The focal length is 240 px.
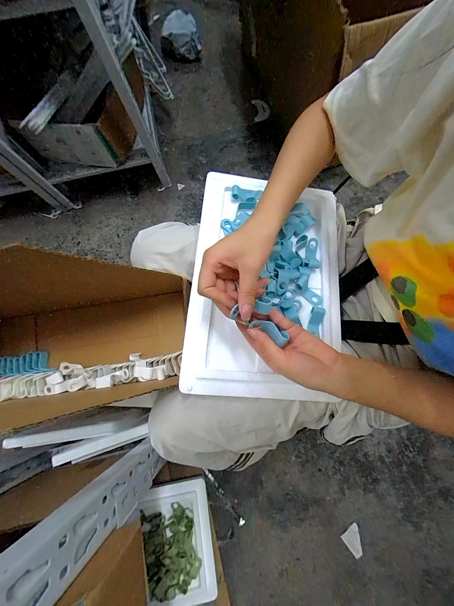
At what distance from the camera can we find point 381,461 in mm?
669

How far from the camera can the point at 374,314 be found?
1.110ft

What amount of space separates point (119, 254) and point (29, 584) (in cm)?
88.2

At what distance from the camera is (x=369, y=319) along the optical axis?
1.147ft

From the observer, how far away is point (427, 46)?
0.177 metres

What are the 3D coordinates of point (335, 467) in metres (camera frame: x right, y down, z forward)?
(0.320, 0.481, 0.677)

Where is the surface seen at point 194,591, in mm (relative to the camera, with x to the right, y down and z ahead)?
(-62, 584, 492)

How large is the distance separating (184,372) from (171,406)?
5.3 centimetres

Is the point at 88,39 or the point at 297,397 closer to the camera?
the point at 297,397

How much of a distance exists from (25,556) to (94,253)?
0.907 m

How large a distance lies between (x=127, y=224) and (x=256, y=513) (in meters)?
1.057

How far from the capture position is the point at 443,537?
2.040 ft

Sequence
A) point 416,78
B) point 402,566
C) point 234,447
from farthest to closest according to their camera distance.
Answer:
point 402,566, point 234,447, point 416,78

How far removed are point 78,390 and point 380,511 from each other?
84.9 centimetres

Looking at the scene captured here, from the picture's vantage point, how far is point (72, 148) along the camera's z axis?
0.795 meters

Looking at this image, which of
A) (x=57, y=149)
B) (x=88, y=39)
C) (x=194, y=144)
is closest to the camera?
(x=88, y=39)

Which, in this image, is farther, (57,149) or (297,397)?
(57,149)

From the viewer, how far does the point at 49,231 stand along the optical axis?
99.6 centimetres

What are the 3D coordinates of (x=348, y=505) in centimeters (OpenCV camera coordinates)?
(34.9, 57.5, 65.6)

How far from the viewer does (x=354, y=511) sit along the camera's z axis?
2.134 ft

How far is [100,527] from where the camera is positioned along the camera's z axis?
0.840ft

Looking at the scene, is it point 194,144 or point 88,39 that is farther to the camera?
point 194,144

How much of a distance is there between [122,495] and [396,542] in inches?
31.61
